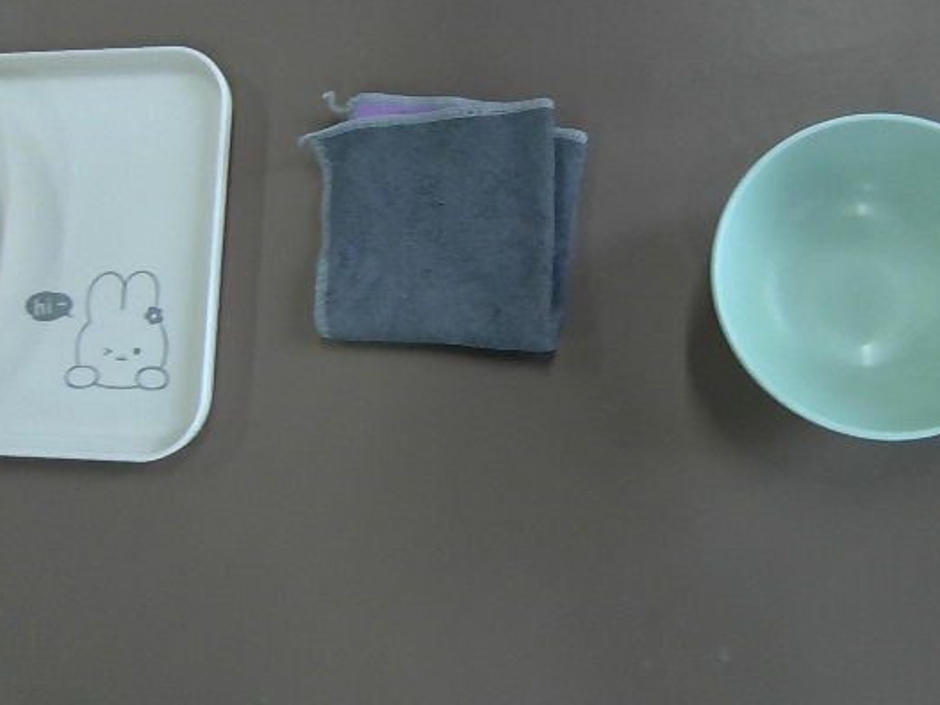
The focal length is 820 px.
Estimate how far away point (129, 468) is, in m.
0.429
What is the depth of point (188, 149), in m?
0.448
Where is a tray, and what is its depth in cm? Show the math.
Position in the image: (109, 141)
Endpoints: (110, 50), (110, 459)
Span in pixels = 459 − 50 = 409 px
Actual span ≈ 22.4 cm
Distance from the camera = focal length × actual span ÷ span in pixels = 820 × 22.4 ÷ 409 = 44.9 cm
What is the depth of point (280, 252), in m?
0.434
